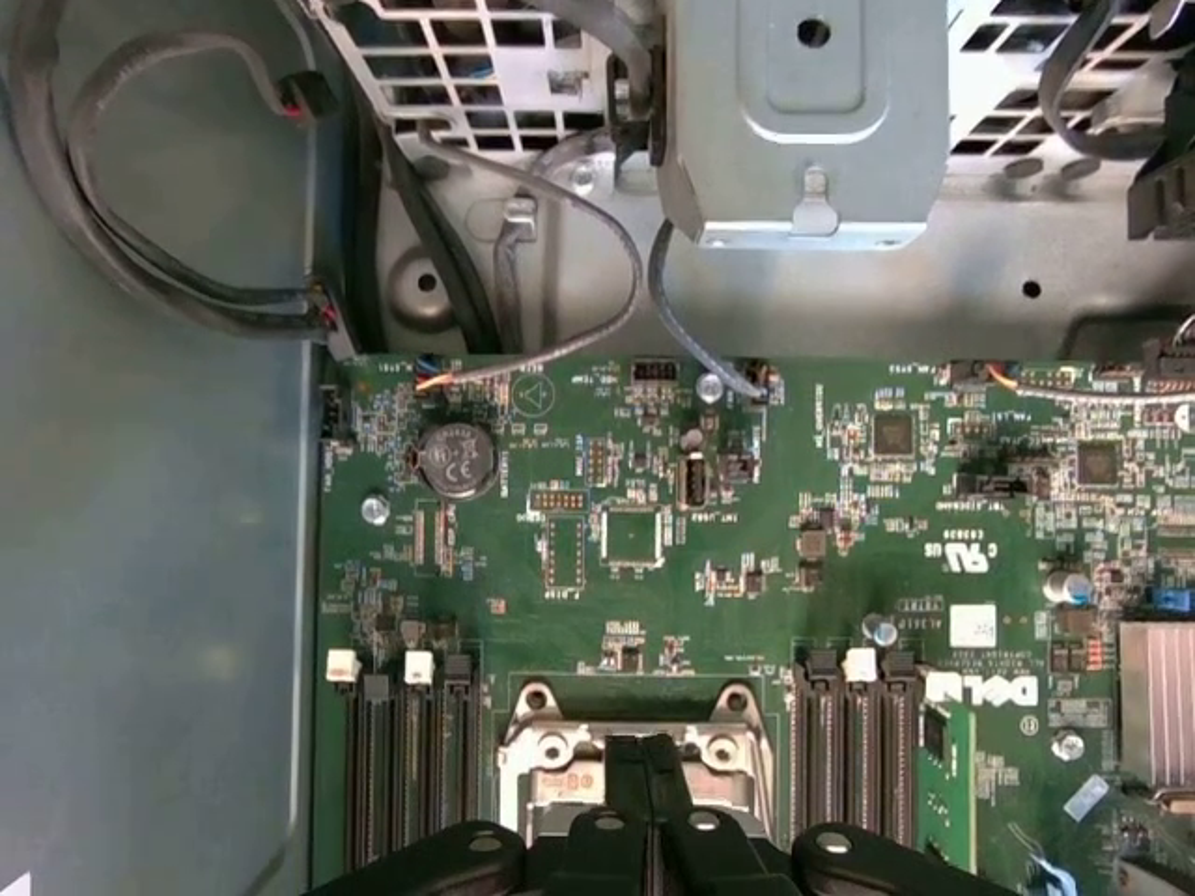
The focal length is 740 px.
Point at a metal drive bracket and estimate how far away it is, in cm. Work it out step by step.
Position in the image: (805, 131)
Edge pixels: (667, 125), (945, 125)
Span in pixels = 945 − 667 = 278 px
Physical span ≈ 5.0 cm
Distance from the camera = focal length × physical span / span in pixels = 740 × 5.0 / 278 = 13.3 cm
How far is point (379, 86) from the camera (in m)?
0.184
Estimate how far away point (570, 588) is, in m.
0.208
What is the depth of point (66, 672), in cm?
11.5
